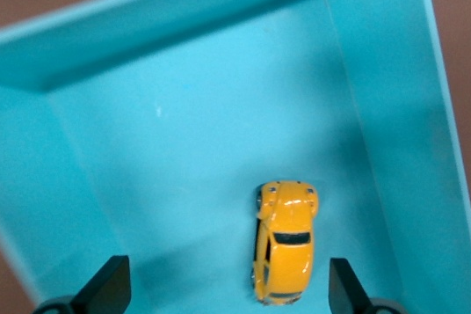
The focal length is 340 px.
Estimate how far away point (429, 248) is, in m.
0.265
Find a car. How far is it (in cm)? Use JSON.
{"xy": [285, 252], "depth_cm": 24.5}
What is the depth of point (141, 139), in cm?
25.8
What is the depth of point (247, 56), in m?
0.261
